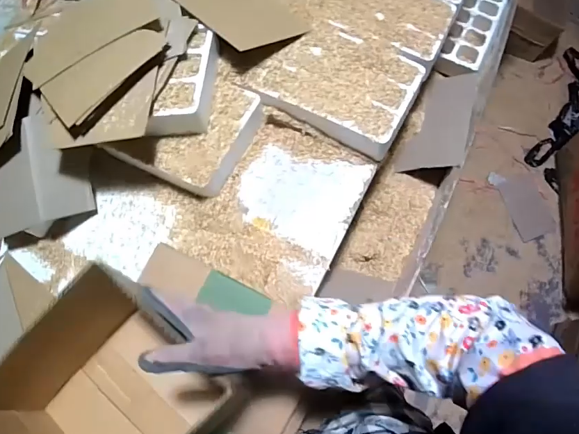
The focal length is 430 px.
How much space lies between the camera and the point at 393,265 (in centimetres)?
78.0

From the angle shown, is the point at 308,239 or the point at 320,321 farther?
the point at 308,239

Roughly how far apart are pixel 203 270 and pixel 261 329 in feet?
0.746

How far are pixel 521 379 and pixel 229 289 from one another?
1.324ft

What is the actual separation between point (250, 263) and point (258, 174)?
152 mm

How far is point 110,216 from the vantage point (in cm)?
70.0

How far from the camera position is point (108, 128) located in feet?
1.855

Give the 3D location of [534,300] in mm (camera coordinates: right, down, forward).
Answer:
(880, 263, 1330)

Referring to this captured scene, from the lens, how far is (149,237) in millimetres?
683

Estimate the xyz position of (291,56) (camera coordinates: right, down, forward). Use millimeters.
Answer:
(4, -277, 695)

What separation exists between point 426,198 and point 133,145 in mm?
543

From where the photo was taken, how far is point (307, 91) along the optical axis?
669 mm

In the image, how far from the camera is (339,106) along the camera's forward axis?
65.6cm

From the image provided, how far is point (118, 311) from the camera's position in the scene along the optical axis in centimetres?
52.2

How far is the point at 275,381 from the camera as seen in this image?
0.501 meters

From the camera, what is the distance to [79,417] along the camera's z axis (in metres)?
0.482

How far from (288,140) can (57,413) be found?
1.825 ft

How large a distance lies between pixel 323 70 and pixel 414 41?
0.179 meters

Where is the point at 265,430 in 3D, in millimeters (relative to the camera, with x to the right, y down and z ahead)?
(-31, 273, 500)

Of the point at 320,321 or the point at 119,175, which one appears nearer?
the point at 320,321
